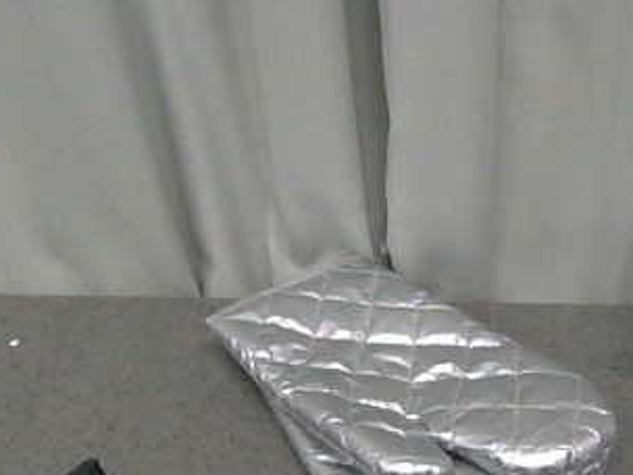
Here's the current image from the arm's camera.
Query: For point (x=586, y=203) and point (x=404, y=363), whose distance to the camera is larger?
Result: Point (x=586, y=203) is the more distant one.
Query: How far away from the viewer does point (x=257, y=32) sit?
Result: 579 millimetres.
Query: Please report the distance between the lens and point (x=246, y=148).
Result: 648 millimetres or so.
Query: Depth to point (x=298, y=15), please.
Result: 572 millimetres from the camera.
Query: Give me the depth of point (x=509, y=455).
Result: About 451 millimetres.
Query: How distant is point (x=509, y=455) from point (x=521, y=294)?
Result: It comes to 247 millimetres.
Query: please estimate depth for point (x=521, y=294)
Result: About 679 millimetres from the camera.
